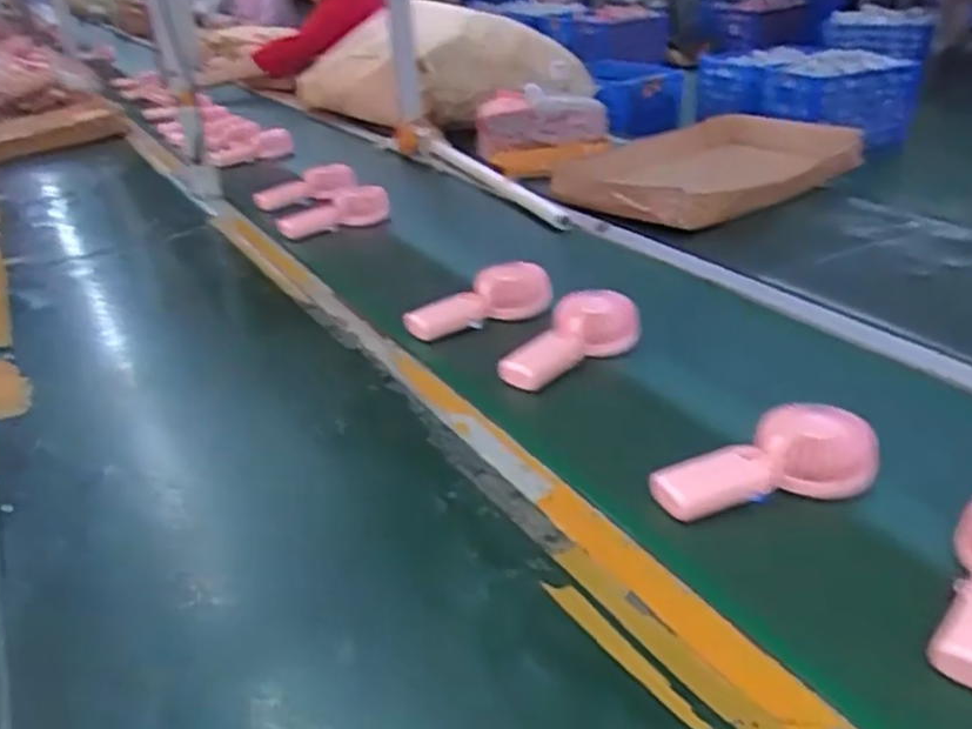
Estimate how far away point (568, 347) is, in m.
0.85
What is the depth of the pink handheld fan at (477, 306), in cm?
100.0
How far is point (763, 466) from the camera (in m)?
0.65
